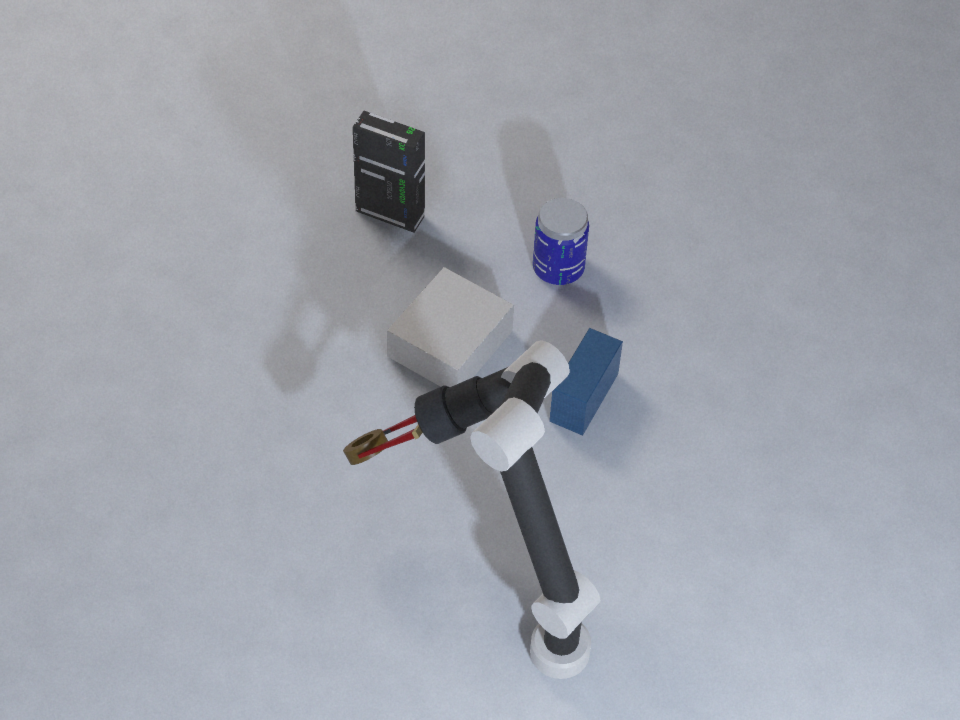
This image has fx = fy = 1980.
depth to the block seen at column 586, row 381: 2.63 m
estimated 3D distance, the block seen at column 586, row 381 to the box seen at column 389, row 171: 0.43 m
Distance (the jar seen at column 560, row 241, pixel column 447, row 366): 0.25 m
